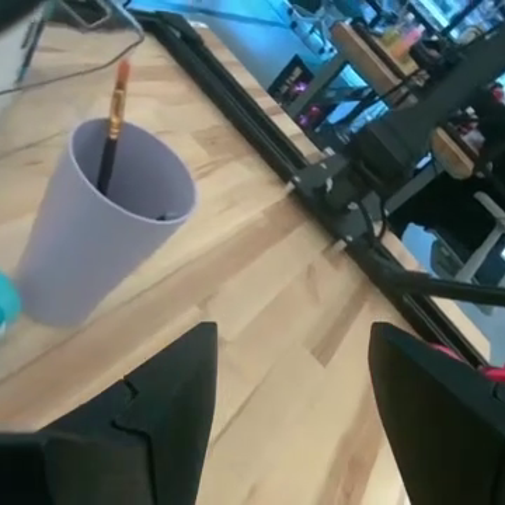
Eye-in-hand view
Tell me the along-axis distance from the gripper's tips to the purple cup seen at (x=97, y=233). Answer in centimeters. 13.1 centimeters
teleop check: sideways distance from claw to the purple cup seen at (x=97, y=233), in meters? 0.096 meters left
